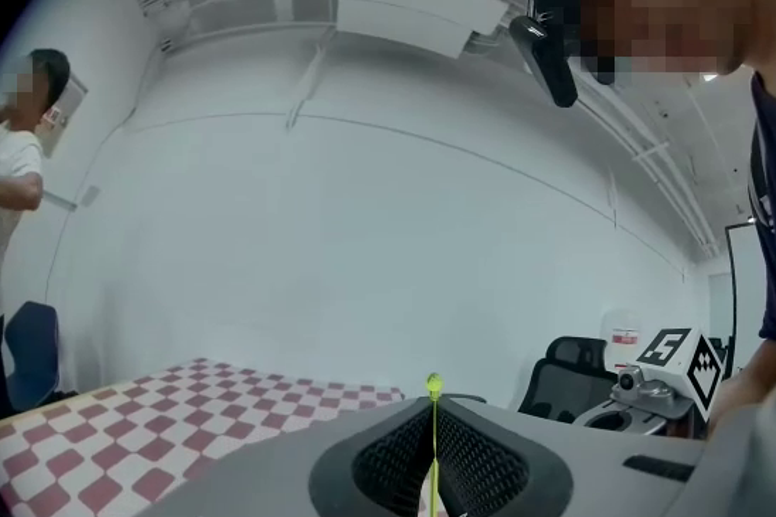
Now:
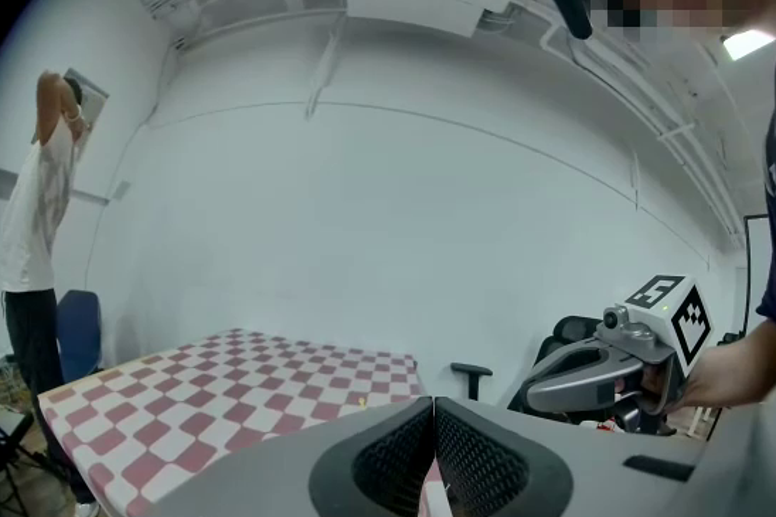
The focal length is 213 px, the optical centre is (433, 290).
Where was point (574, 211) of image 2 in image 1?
[557, 232]
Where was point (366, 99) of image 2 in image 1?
[350, 114]
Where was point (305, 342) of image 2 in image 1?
[277, 375]
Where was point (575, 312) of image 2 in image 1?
[568, 333]
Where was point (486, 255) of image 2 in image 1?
[474, 278]
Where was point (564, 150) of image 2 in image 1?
[546, 173]
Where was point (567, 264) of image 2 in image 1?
[553, 285]
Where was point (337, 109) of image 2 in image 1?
[320, 123]
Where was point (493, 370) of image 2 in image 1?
[486, 398]
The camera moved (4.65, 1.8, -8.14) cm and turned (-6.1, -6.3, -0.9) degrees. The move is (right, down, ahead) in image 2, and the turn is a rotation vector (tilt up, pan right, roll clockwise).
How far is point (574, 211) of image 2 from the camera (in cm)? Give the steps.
Match in image 1: (557, 232)
Lens distortion: too large to triangulate
Depth by eye: about 127.2 cm
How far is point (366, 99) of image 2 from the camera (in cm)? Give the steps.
Match in image 1: (350, 114)
Lens distortion: too large to triangulate
Depth by eye: about 100.2 cm
